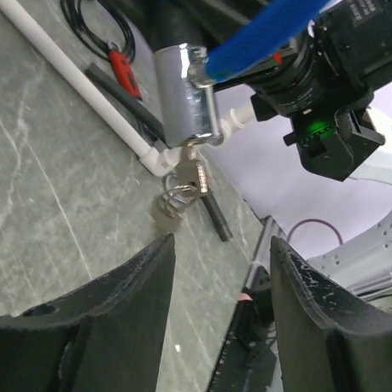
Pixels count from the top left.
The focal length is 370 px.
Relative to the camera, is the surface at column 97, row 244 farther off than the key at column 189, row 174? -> Yes
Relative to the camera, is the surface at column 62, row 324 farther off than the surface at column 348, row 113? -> No
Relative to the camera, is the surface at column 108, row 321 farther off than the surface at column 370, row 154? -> No
